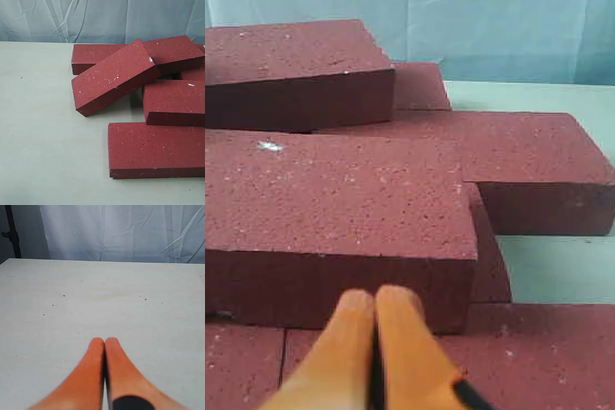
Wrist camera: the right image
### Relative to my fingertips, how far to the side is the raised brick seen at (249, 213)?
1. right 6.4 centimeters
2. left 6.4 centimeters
2

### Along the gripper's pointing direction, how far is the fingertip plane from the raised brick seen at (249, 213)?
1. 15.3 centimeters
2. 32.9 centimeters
1

